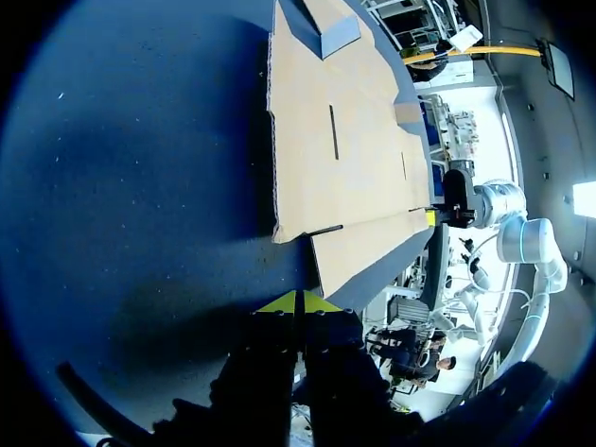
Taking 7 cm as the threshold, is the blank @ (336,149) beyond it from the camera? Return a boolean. true
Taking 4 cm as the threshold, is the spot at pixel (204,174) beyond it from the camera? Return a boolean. true
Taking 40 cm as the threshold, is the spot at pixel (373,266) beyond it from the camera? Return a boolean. false
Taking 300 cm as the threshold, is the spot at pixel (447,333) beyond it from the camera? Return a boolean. false
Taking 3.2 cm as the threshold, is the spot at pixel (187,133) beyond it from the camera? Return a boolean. true
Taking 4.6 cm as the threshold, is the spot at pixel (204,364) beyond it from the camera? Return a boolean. true
